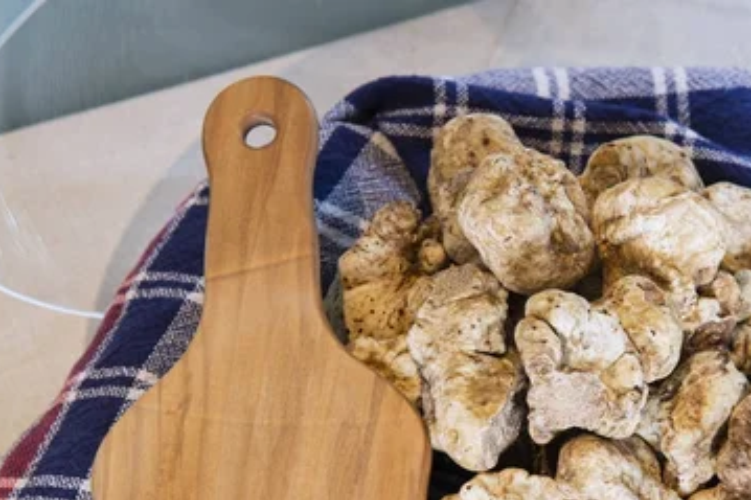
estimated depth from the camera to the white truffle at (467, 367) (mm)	727
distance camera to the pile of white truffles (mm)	721
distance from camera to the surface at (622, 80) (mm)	887
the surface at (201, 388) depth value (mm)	748
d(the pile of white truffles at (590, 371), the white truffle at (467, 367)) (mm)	43
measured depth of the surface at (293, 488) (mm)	734
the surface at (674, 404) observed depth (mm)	745
